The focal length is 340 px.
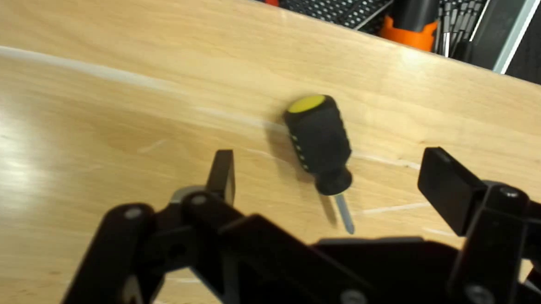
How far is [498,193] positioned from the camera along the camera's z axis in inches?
4.28

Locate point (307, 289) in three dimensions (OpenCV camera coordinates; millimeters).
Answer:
(8, 28, 69)

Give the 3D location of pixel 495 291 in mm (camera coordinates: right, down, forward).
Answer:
(45, 28, 67)

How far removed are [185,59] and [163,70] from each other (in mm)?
16

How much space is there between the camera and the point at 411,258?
8.6 cm

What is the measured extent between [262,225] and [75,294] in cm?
4.4

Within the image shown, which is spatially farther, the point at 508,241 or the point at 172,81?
the point at 172,81

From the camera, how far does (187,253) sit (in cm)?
10.7

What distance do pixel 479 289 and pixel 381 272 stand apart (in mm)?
21

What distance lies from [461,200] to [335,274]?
8.0 cm

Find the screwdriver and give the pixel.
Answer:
(321, 137)

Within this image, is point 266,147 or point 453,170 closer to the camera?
point 453,170

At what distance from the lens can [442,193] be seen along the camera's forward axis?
142 millimetres

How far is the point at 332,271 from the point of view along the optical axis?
7.3 cm

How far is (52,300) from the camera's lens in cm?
27.4

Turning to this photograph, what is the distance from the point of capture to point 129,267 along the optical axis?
0.083 metres

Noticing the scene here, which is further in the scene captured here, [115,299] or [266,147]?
[266,147]

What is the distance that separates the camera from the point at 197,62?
0.211 metres
